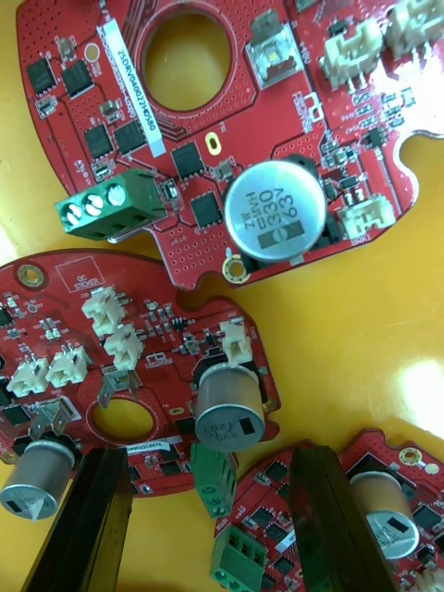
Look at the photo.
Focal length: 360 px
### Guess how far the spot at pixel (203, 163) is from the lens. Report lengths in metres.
The camera is 0.074 metres from the spot at pixel (203, 163).

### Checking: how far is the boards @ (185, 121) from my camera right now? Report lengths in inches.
Looks like 2.9 inches.

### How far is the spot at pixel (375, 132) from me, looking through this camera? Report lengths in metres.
I'd say 0.064 metres.

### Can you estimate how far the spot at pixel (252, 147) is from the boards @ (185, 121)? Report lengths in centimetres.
Approximately 1.5 centimetres.

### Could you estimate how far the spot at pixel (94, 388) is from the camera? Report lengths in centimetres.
Roughly 10.0 centimetres.

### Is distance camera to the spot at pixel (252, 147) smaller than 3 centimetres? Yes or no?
No.

